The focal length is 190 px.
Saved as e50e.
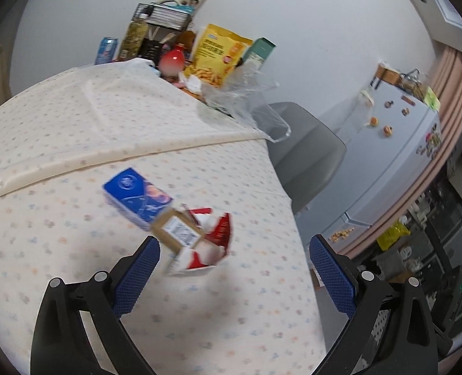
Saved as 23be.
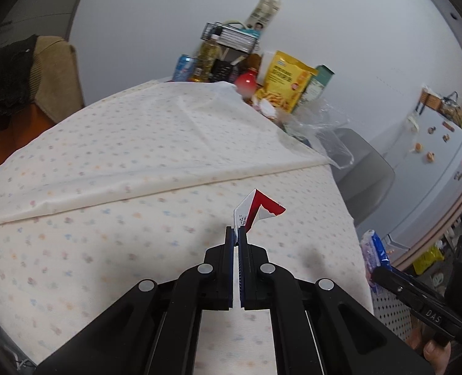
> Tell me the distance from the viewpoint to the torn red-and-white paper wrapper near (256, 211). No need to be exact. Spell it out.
one hundred fifty-five millimetres
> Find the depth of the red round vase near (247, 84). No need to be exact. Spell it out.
seven hundred nine millimetres
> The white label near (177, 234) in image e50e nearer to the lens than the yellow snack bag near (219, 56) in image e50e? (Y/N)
Y
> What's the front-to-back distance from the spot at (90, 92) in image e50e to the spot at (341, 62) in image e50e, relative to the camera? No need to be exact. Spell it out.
five hundred twenty-eight millimetres
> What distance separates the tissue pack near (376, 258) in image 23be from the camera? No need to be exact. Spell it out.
one hundred forty-eight millimetres
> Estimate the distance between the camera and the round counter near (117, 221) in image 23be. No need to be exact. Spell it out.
one hundred eighty-four millimetres
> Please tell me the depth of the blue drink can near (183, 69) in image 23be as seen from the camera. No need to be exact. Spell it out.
five hundred sixty-seven millimetres
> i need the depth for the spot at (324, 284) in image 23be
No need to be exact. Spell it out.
sixty-five millimetres
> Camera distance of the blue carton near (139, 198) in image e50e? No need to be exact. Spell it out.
one hundred eighty-nine millimetres
